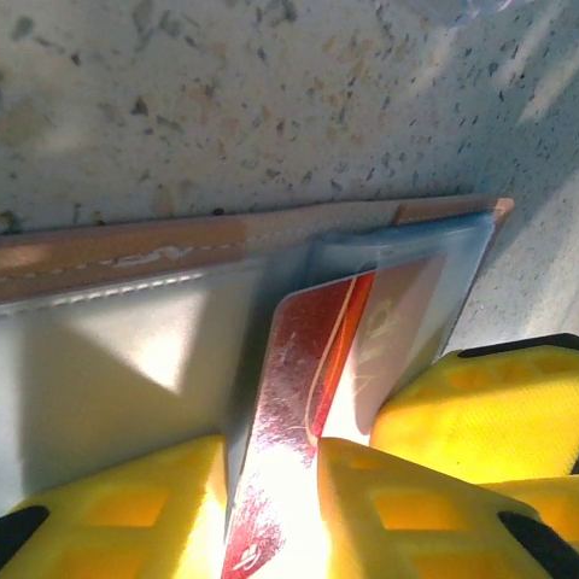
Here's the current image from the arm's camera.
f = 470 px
State whether the holder at column 59, row 363 appears left or right of the gripper. Reply in plain English.

I'm going with left.

Verify: TCP axis passes within 1 cm of the red card at column 300, row 350. Answer yes or no.

no

In the wrist camera's image, what's the vertical gap between the holder at column 59, row 363 and the gripper's pointing direction, in centimeters? A rough figure will do. Reply in plain English.

Moving 4 cm up aligns it.

Estimate the distance between the camera and the red card at column 300, row 350. Measure in centimeters. A rough figure will do. Reply in plain English.

I'd estimate 9 cm.

